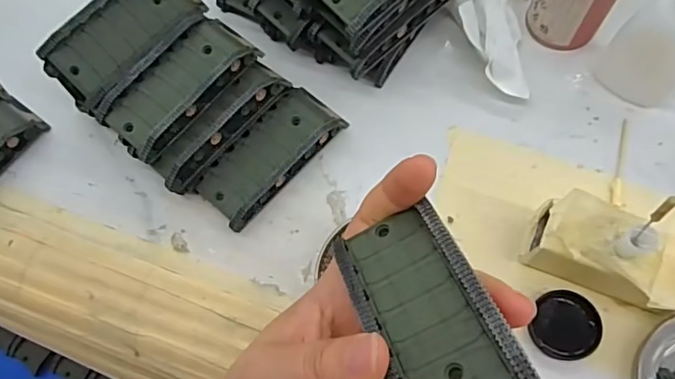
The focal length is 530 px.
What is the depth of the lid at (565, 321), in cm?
28.1
